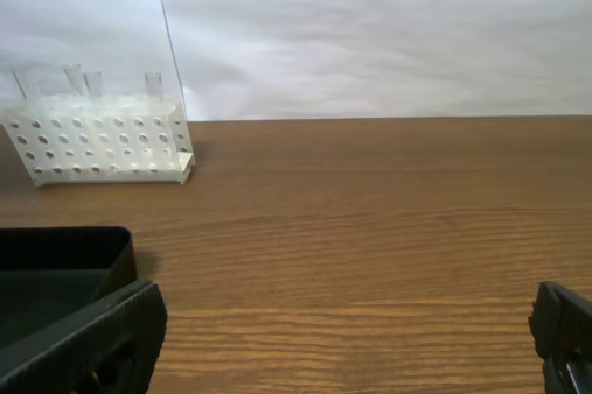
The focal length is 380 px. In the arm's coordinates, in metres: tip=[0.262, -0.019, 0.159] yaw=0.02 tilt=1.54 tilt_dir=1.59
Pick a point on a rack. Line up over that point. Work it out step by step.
Rack: at (98, 138)
Where the gripper would land: below the image
Error right in the image: about -0.286 m
Error up in the image: about 0.322 m
Image right, in the arm's axes = (cos(yaw), sin(yaw)) = (cos(0.02), sin(0.02)) = (1.000, 0.020)
Image up, in the arm's axes = (-sin(yaw), cos(yaw)) = (-0.020, 1.000)
Move = error right * image right + error up * image up = -0.286 * (1.000, 0.020) + 0.322 * (-0.020, 1.000) = (-0.292, 0.316) m
New position = tip + move = (0.262, -0.019) + (-0.292, 0.316) = (-0.030, 0.297) m
Distance to move = sqrt((-0.292)^2 + 0.316^2) = 0.430 m
Lined up to begin with (within 0.02 m)? 0.430 >= 0.02, so no
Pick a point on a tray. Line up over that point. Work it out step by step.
Tray: at (46, 289)
Where the gripper would land: below the image
Error right in the image: about -0.254 m
Error up in the image: about 0.156 m
Image right, in the arm's axes = (cos(yaw), sin(yaw)) = (cos(0.02), sin(0.02)) = (1.000, 0.020)
Image up, in the arm's axes = (-sin(yaw), cos(yaw)) = (-0.020, 1.000)
Move = error right * image right + error up * image up = -0.254 * (1.000, 0.020) + 0.156 * (-0.020, 1.000) = (-0.257, 0.151) m
New position = tip + move = (0.262, -0.019) + (-0.257, 0.151) = (0.005, 0.132) m
Distance to move = sqrt((-0.257)^2 + 0.151^2) = 0.298 m
Lined up to begin with (within 0.02 m)? 0.298 >= 0.02, so no
